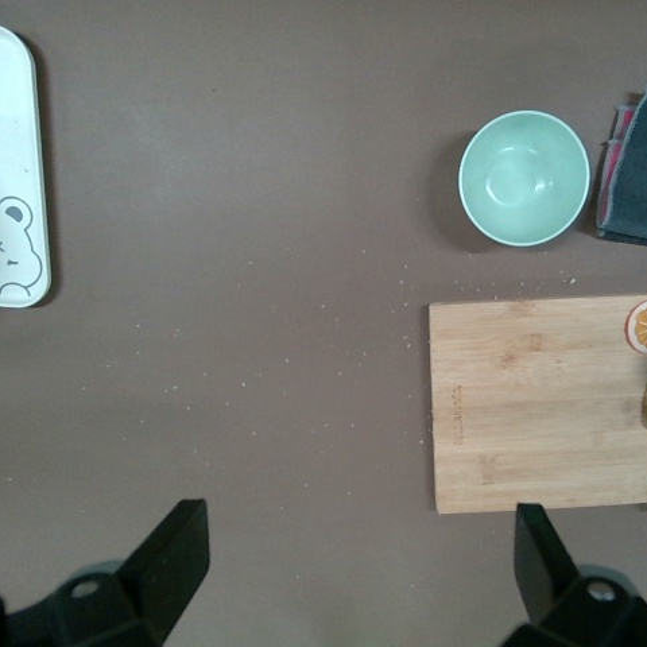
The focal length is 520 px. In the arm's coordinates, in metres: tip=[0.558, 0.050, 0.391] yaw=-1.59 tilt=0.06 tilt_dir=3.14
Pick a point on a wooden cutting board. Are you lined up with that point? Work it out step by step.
Wooden cutting board: at (539, 380)
Where the gripper would land: (386, 317)
Offset right in the image ≈ 0.162 m
Offset up in the image ≈ -0.068 m
Image right, in the arm's axes = (cos(yaw), sin(yaw)) = (cos(-1.59), sin(-1.59)) = (-0.019, -1.000)
Image up, in the arm's axes = (-sin(yaw), cos(yaw)) = (1.000, -0.019)
Move = offset right × image right + offset up × image up = 0.162 × (-0.019, -1.000) + (-0.068) × (1.000, -0.019) = (-0.071, -0.161) m
New position = tip + move = (0.558, 0.050) + (-0.071, -0.161) = (0.487, -0.111) m
Distance to move = √((-0.071)² + (-0.161)²) = 0.176 m
Lined up (within 0.02 m)? 0.176 ≥ 0.02, so no
